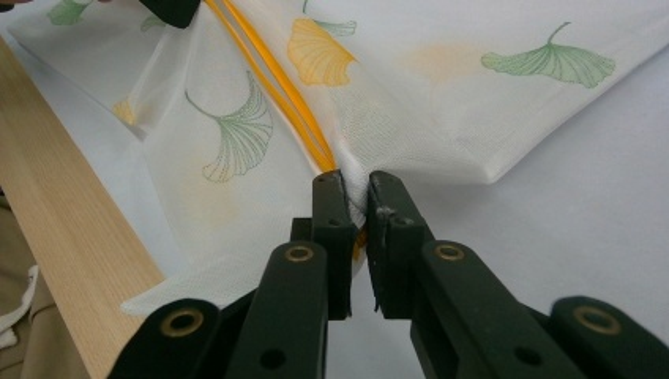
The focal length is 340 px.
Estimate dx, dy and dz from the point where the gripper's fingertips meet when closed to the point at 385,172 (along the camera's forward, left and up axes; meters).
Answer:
(0.000, -0.008, 0.012)

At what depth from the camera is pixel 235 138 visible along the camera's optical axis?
7.60 inches

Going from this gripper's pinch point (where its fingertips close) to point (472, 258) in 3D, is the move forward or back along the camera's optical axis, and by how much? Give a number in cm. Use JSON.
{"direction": "back", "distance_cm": 4.3}

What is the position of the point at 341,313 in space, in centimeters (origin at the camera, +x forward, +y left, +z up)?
(8.1, -0.2, -2.9)

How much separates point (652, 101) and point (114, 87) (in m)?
0.321

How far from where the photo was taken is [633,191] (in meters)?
0.141

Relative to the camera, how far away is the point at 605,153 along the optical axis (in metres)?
0.150

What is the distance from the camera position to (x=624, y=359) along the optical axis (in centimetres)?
4.8

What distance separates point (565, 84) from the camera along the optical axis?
0.167 meters

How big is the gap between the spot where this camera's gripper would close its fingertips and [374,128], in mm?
35

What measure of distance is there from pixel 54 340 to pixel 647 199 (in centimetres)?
31.4

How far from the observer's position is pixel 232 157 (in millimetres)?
191

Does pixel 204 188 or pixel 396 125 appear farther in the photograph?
pixel 204 188

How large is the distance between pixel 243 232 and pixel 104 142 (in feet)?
0.446

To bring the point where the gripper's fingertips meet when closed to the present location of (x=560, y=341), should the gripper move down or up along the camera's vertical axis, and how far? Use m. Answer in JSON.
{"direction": "down", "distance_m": 0.018}

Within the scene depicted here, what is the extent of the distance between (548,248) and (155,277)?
0.666 ft

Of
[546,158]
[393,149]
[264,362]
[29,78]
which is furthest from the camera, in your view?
[29,78]

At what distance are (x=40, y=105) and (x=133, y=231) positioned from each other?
0.545 feet

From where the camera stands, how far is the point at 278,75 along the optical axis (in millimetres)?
161

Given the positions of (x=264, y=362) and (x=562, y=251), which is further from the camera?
(x=562, y=251)

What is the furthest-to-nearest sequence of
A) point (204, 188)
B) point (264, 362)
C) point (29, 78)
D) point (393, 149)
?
point (29, 78)
point (204, 188)
point (393, 149)
point (264, 362)

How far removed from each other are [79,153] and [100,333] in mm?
133

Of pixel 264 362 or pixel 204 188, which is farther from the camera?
pixel 204 188

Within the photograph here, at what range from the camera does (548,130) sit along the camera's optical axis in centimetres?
16.0

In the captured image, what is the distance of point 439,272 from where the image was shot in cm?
6.5

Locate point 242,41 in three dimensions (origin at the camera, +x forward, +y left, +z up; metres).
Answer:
(0.173, 0.046, 0.074)

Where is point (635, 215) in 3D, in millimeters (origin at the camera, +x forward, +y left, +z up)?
(138, -122, -11)
